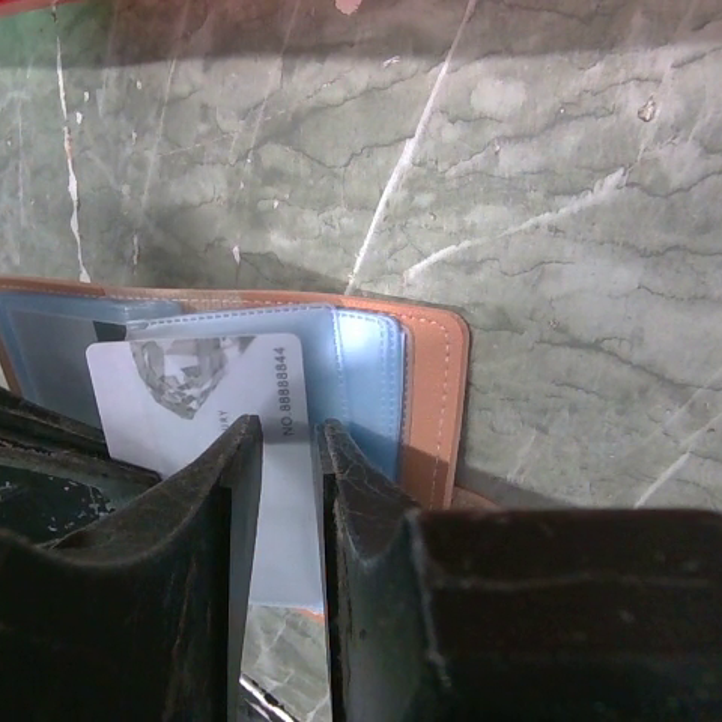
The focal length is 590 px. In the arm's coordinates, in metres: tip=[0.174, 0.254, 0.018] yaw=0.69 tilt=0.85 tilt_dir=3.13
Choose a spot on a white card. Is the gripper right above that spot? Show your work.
White card: at (169, 394)
Where the gripper would land: (299, 423)
Error right in the image ≈ -0.027 m
Error up in the image ≈ 0.007 m
Image right, in the arm's axes = (cos(yaw), sin(yaw)) = (cos(0.69), sin(0.69)) = (0.771, 0.637)
Image up, in the arm's axes = (-sin(yaw), cos(yaw)) = (-0.637, 0.771)
Move = error right · image right + error up · image up = -0.027 · (0.771, 0.637) + 0.007 · (-0.637, 0.771) = (-0.025, -0.012) m
Goal = tip + move = (0.174, 0.254) + (-0.025, -0.012) = (0.149, 0.242) m
Distance to move = √((-0.025)² + (-0.012)²) = 0.028 m
Lined up (within 0.02 m)? 0.028 ≥ 0.02, so no
